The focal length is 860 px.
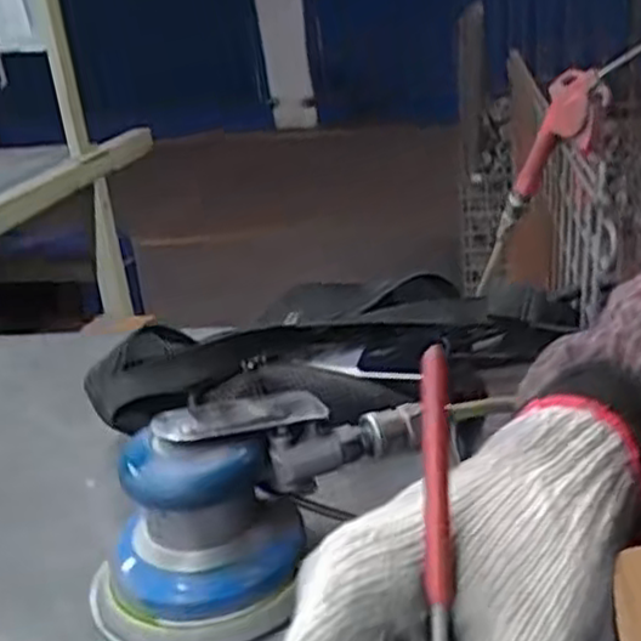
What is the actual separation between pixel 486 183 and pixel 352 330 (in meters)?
2.201

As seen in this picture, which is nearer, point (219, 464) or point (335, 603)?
point (335, 603)

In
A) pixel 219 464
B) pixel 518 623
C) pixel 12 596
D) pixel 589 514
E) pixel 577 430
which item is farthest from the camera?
pixel 12 596

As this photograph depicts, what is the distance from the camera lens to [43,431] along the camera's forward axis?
0.646 metres

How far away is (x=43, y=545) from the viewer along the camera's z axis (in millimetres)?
512

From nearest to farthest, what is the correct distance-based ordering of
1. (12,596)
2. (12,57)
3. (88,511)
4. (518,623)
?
(518,623), (12,596), (88,511), (12,57)

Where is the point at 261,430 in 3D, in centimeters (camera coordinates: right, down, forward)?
(-2.9, 5.4, 42.4)

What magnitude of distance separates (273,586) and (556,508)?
0.205m

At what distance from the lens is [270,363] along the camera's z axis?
0.572 m

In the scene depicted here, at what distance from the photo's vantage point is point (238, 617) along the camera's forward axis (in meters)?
0.411

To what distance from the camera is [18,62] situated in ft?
5.384

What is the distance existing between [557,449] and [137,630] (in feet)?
0.795

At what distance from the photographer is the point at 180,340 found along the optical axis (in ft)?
1.893

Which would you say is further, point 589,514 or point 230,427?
point 230,427

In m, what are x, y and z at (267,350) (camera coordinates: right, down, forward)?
(-0.035, 0.020, 0.577)

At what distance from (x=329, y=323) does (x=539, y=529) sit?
36.7 centimetres

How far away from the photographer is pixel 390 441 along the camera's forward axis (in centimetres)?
44.9

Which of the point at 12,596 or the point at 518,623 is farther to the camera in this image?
the point at 12,596

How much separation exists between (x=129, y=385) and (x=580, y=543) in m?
0.353

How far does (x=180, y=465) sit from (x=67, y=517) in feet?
0.567

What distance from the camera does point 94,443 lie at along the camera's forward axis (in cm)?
62.5

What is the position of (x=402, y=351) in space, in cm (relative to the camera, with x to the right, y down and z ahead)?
(5.5, 2.1, 57.6)

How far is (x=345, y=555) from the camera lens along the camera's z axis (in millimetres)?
231
